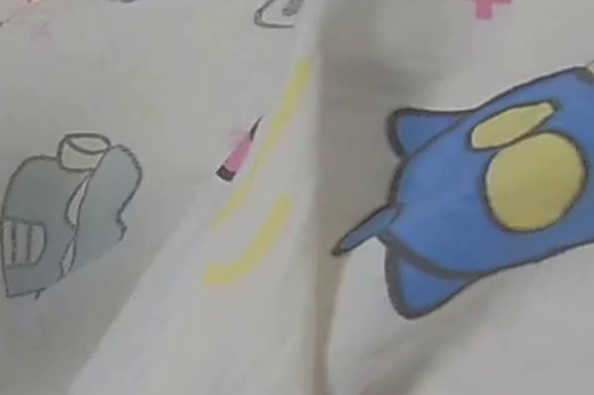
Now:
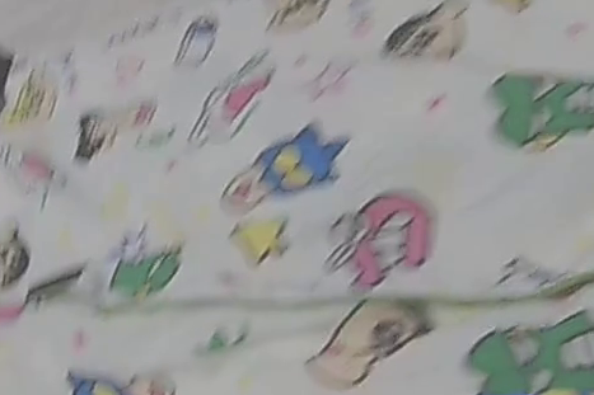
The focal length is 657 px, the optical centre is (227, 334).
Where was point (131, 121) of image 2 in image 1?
out of view
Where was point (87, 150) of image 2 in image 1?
out of view
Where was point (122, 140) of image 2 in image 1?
out of view
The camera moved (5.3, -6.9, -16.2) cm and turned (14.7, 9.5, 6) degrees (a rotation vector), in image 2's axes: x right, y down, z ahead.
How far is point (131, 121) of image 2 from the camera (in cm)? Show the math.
Match in image 1: out of view, so can't triangulate
Estimated depth ≈ 37.3 cm
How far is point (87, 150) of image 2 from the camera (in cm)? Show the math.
Match in image 1: out of view, so can't triangulate
Estimated depth ≈ 38.3 cm
